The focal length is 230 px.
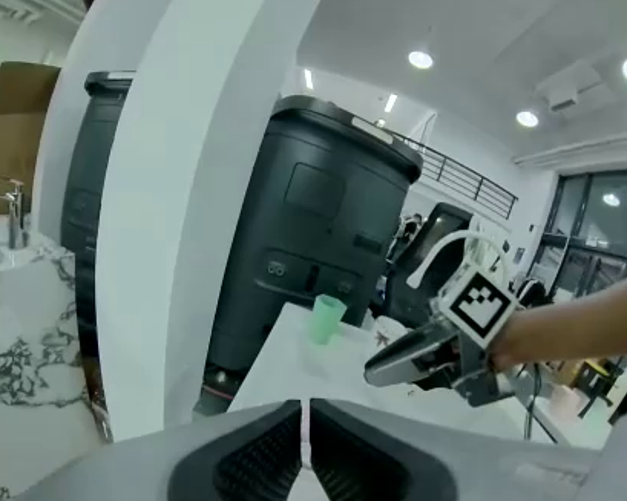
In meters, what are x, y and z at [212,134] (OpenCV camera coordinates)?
(-0.162, -0.194, 0.348)

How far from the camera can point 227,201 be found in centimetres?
49.4

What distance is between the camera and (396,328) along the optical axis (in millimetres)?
469

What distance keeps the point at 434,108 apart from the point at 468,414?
6.415 m

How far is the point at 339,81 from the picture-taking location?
5095 mm

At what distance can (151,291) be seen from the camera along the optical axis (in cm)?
37.6

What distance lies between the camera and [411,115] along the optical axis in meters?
5.200

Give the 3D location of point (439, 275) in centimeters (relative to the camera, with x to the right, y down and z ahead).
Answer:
(60.1, 10.5, 103.2)

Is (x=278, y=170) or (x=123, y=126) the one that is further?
(x=278, y=170)

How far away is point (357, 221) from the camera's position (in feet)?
2.332

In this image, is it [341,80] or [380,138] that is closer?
[380,138]

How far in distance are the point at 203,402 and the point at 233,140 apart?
81.1 cm

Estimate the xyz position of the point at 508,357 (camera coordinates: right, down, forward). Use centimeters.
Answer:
(22.1, 11.3, 20.0)

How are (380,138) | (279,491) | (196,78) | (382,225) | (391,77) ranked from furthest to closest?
(391,77)
(382,225)
(380,138)
(196,78)
(279,491)

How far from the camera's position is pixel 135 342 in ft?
1.296

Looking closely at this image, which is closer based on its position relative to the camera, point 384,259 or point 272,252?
point 272,252

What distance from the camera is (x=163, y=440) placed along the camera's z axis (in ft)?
0.171

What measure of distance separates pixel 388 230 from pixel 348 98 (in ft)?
19.131

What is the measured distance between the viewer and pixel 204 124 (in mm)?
331

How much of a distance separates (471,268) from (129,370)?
2.214ft

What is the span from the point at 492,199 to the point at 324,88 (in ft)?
16.700

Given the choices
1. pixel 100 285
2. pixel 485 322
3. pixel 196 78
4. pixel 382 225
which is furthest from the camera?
pixel 382 225

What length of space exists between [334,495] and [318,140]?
70.1 cm
